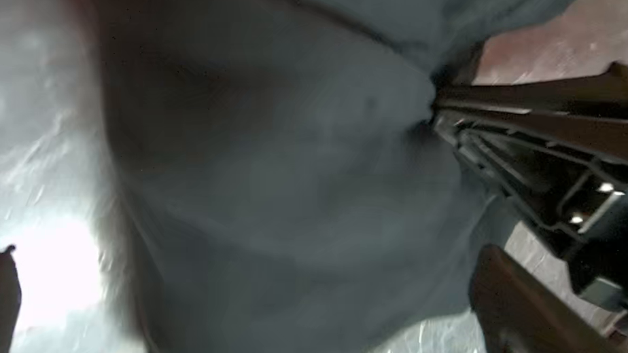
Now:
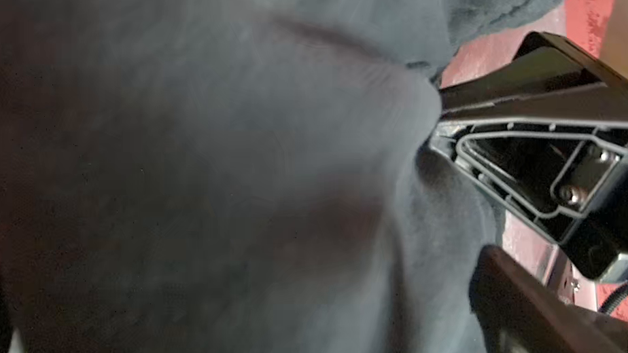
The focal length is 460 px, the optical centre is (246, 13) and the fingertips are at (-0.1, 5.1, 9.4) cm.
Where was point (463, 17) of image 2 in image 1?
[454, 11]
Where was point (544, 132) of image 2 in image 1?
[543, 147]
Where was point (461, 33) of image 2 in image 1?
[453, 24]
